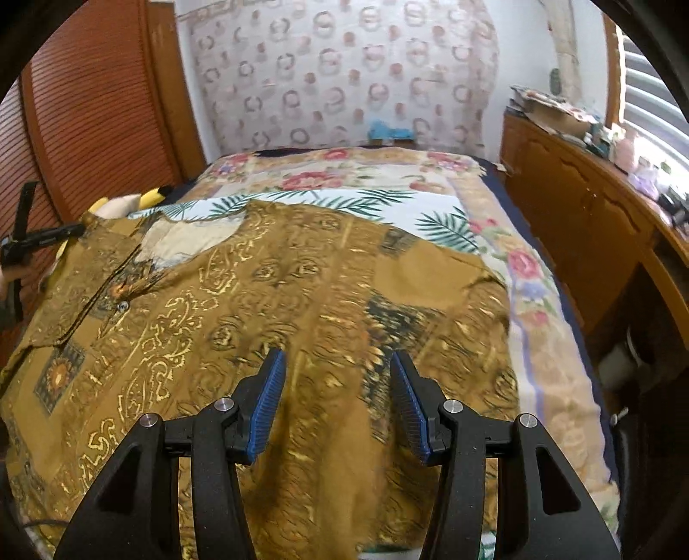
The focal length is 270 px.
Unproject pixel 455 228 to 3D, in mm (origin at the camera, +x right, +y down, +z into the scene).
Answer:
(119, -58, 246)

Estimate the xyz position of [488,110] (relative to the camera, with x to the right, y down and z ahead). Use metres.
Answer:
(1.109, -1.280, 1.396)

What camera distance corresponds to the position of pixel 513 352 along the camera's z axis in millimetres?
406

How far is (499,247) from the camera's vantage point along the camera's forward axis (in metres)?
0.626

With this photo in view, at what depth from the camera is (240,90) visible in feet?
5.076

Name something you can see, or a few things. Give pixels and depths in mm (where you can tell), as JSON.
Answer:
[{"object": "shirt", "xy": [301, 280], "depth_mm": 201}, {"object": "wooden cabinet", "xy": [581, 224]}]

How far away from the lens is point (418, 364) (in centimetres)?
13.9

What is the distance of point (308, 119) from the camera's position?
1.702 m

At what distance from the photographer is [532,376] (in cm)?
36.6

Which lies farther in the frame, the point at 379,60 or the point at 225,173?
the point at 379,60

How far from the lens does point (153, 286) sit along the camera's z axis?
216mm

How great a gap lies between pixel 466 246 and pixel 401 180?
2.742 ft

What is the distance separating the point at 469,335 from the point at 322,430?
0.102m

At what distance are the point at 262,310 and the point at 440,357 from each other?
123 millimetres

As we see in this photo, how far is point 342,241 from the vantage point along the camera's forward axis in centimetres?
23.3

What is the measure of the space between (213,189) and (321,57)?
126.7cm

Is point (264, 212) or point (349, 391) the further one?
point (264, 212)

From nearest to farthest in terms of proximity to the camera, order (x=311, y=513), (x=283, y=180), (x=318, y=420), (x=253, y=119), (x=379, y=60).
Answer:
(x=311, y=513) → (x=318, y=420) → (x=283, y=180) → (x=379, y=60) → (x=253, y=119)
